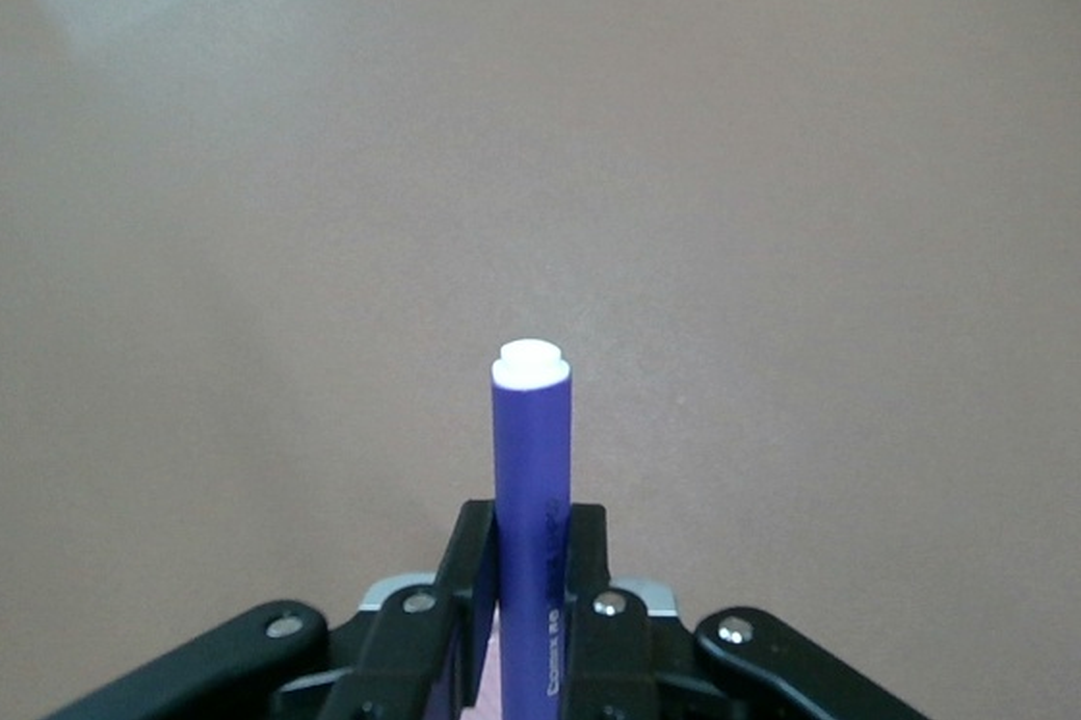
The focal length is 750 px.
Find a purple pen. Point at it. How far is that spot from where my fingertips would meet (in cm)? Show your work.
Where the fingertips would meet: pixel (531, 550), depth: about 16.4 cm
Purple pen: pixel (530, 376), depth: about 14.0 cm
Forward = object depth - fingertip depth = 14.0 - 16.4 = -2.4 cm
Right of the fingertips: about 0.1 cm
Down from the fingertips: about -4.2 cm
Straight-line distance = sqrt(forward^2 + right^2 + down^2) = sqrt((-2.4)^2 + 0.1^2 + (-4.2)^2) = 4.8 cm
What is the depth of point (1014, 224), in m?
0.339
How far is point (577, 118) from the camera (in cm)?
35.5
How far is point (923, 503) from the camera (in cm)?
28.7
